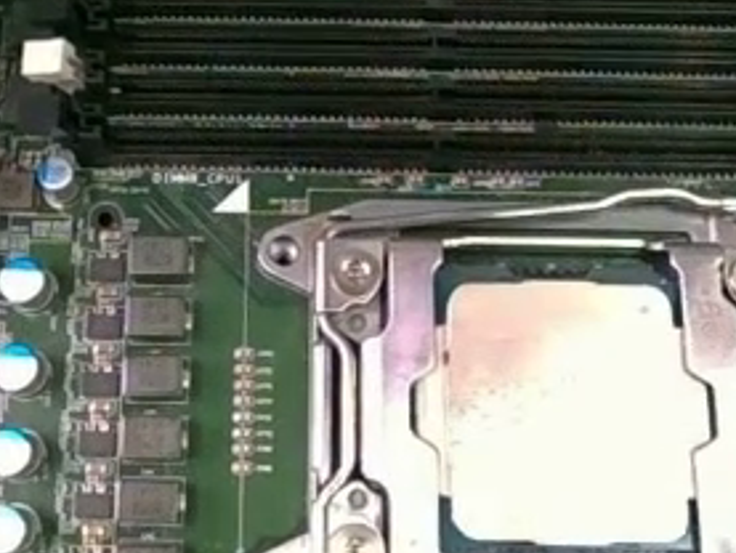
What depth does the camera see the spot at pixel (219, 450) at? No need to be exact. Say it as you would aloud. seven inches
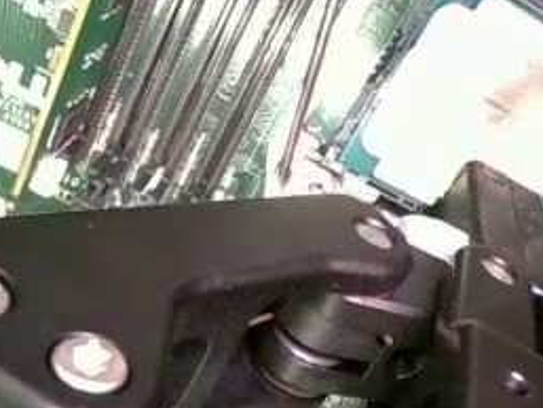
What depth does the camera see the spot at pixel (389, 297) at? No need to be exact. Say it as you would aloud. four inches
